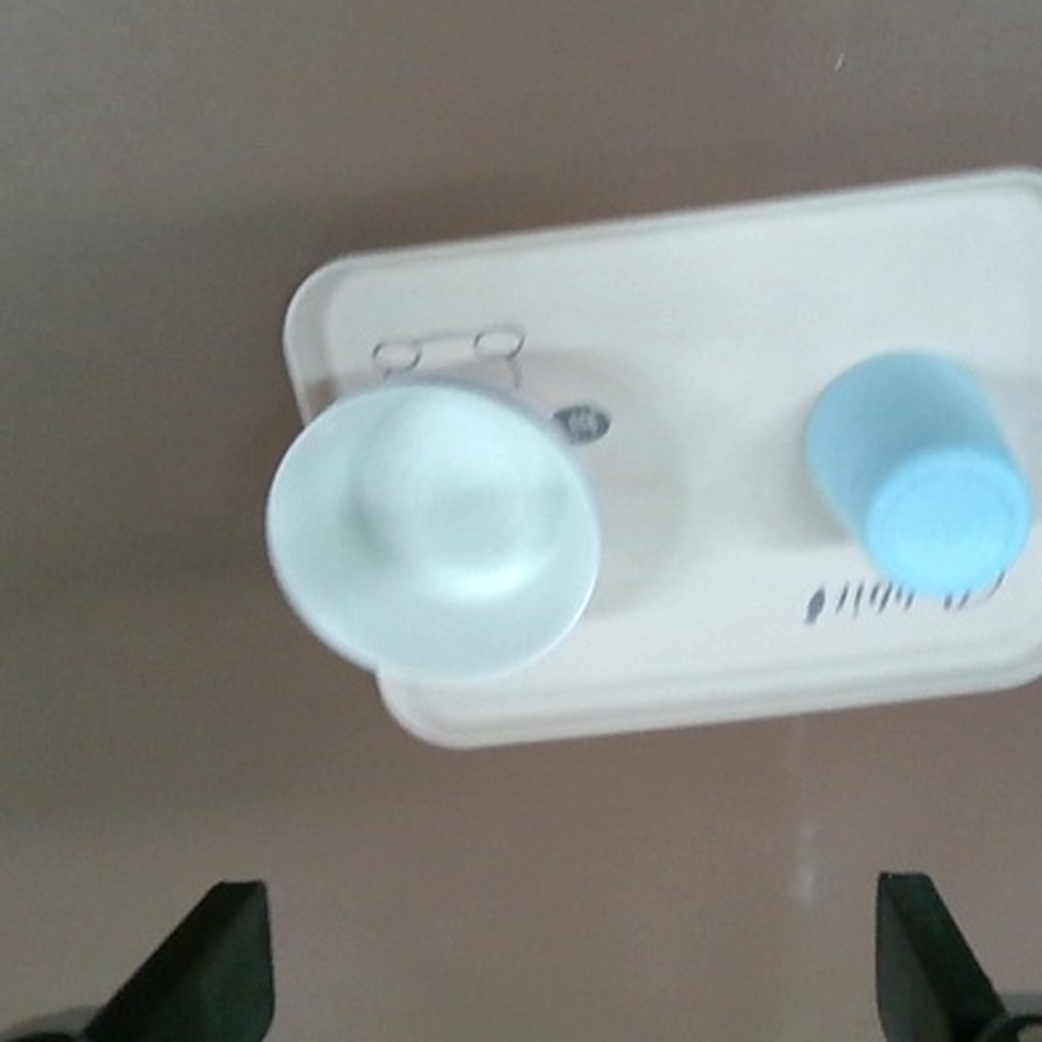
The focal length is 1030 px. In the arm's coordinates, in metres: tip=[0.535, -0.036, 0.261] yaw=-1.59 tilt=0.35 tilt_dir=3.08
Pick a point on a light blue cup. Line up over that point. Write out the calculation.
Light blue cup: at (913, 469)
Where the gripper would land: (624, 381)
Offset right in the picture ≈ 0.095 m
Offset up in the picture ≈ -0.003 m
Picture right, in the arm's axes = (cos(yaw), sin(yaw)) = (cos(-1.59), sin(-1.59)) = (-0.019, -1.000)
Picture up, in the arm's axes = (-sin(yaw), cos(yaw)) = (1.000, -0.019)
Move = offset right * picture right + offset up * picture up = 0.095 * (-0.019, -1.000) + (-0.003) * (1.000, -0.019) = (-0.005, -0.095) m
Target = tip + move = (0.535, -0.036) + (-0.005, -0.095) = (0.530, -0.131) m
Length of the move = sqrt((-0.005)^2 + (-0.095)^2) = 0.095 m
Lined up already (within 0.02 m)? 0.095 >= 0.02, so no
